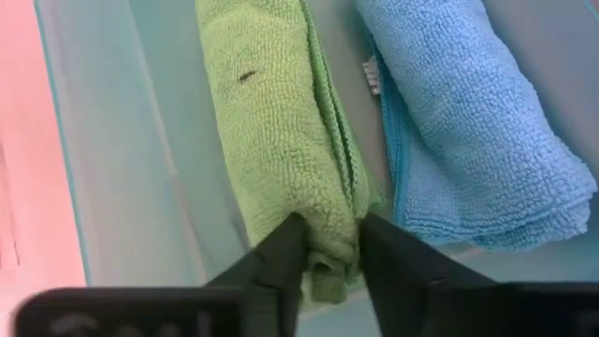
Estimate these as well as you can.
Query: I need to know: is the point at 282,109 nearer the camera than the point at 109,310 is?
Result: no
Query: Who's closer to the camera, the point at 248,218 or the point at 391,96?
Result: Should be the point at 248,218.
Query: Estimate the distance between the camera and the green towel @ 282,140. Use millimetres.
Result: Maybe 115mm.
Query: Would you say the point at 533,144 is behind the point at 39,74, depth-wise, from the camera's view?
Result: no
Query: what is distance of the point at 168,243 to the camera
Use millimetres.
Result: Maybe 171mm.
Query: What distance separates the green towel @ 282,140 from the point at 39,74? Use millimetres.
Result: Around 200mm, point to point.
